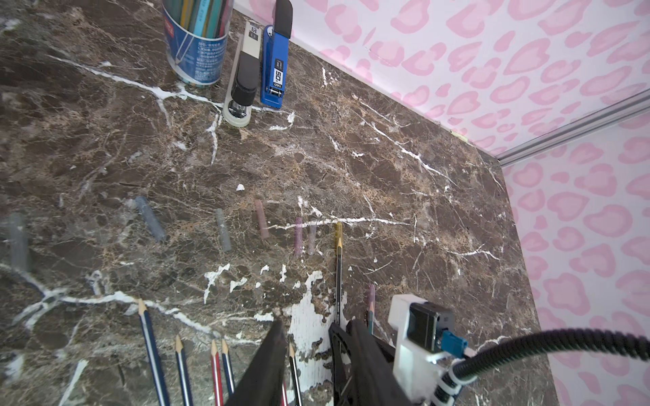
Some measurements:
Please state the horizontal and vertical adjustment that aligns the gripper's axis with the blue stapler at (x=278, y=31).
57 mm to the left and 147 mm up.
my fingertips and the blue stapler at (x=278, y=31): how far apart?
Approximately 380 mm.
